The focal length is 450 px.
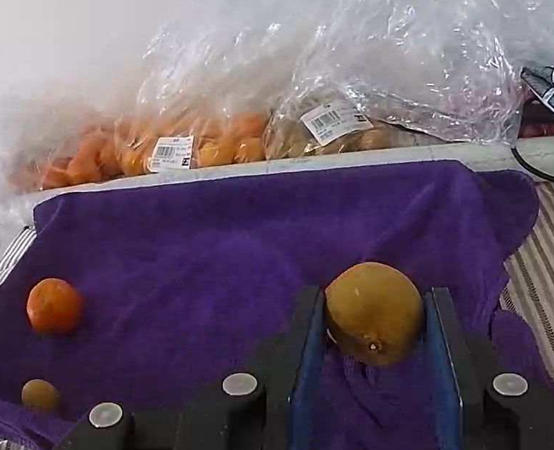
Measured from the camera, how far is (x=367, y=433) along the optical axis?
0.179m

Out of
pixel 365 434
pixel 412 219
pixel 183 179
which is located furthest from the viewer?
pixel 183 179

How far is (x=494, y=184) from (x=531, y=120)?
0.093 meters

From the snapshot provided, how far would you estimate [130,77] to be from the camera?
1.519 feet

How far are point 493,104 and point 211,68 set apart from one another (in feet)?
0.902

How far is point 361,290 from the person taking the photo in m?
0.112

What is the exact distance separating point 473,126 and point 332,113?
0.412ft

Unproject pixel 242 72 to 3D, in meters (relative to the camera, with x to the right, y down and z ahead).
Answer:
(-0.038, -0.147, 0.418)

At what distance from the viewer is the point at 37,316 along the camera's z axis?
10.50 inches

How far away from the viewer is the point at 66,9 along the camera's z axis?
444 mm

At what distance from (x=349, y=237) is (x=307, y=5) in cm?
23.8

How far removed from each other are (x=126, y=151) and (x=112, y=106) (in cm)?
7.5

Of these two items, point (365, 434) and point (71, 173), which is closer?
point (365, 434)

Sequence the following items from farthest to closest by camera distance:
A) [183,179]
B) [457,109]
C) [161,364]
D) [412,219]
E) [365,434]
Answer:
[183,179], [457,109], [412,219], [161,364], [365,434]

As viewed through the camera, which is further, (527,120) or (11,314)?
(527,120)

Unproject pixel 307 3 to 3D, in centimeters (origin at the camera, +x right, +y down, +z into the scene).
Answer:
(2.2, -20.8, 38.3)

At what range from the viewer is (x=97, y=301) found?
0.301 meters

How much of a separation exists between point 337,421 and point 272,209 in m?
0.165

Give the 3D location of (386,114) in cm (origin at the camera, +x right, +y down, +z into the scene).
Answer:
(8.1, -8.3, 31.9)

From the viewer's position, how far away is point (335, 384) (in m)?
0.203

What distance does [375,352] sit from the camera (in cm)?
11.0

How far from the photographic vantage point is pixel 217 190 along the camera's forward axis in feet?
1.080

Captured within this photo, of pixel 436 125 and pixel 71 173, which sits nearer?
pixel 436 125
